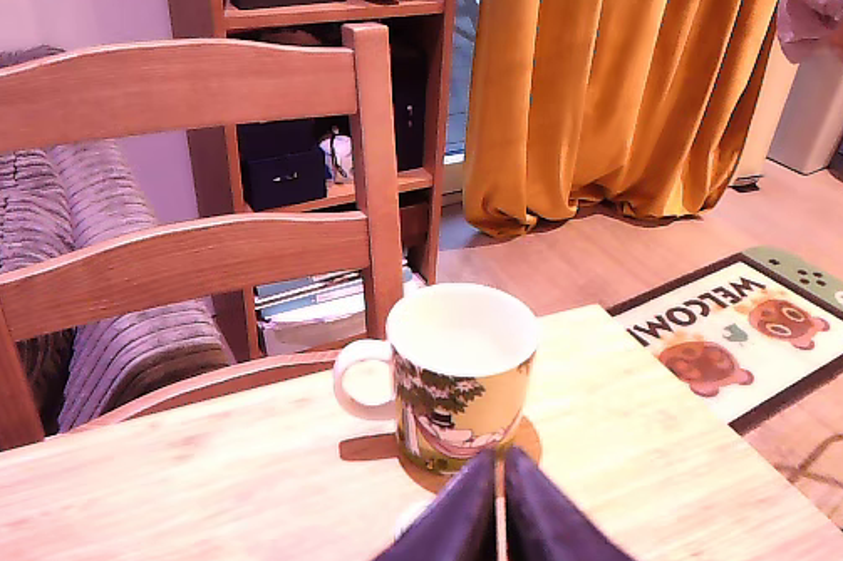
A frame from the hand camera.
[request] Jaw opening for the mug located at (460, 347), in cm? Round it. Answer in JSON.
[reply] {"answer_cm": 9}
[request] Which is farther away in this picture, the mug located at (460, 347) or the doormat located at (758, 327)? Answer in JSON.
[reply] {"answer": "doormat"}
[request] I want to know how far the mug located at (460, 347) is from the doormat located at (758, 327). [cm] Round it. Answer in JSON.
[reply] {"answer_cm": 155}
